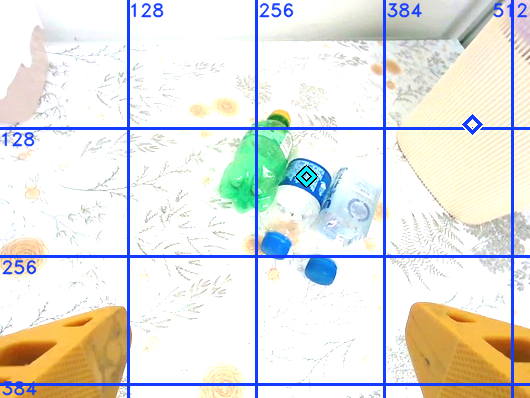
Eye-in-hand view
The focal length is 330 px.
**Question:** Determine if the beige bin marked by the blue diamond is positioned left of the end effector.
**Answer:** no

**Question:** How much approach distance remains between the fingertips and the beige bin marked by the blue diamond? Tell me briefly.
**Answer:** About 33.4 centimetres.

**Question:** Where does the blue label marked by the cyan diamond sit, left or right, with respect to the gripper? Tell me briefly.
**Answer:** Going by the photo, right.

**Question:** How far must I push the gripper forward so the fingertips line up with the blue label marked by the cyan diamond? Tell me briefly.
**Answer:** 27.1 centimetres along the approach axis.

